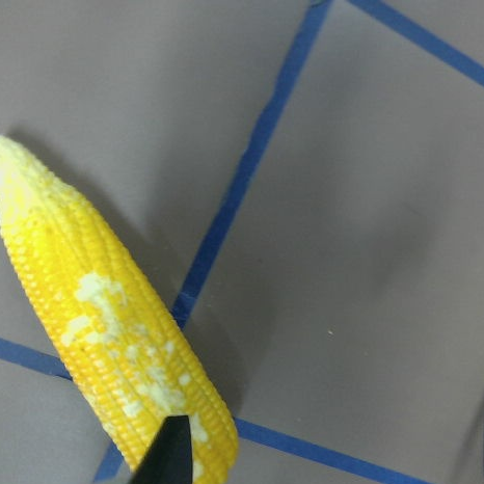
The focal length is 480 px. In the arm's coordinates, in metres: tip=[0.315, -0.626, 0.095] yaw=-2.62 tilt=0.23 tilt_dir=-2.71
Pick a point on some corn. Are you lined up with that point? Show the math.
Corn: at (96, 323)
Going straight down, the gripper lands at: (279, 335)
Gap right in the picture ≈ -0.086 m
Gap up in the picture ≈ 0.021 m
Picture right, in the arm's axes = (cos(yaw), sin(yaw)) = (cos(-2.62), sin(-2.62)) = (-0.867, -0.498)
Picture up, in the arm's axes = (-sin(yaw), cos(yaw)) = (0.498, -0.867)
Move = gap right × picture right + gap up × picture up = -0.086 × (-0.867, -0.498) + 0.021 × (0.498, -0.867) = (0.085, 0.025) m
New position = tip + move = (0.315, -0.626) + (0.085, 0.025) = (0.400, -0.601) m
Length of the move = √(0.085² + 0.025²) = 0.089 m
Lined up (within 0.02 m)? 0.089 ≥ 0.02, so no
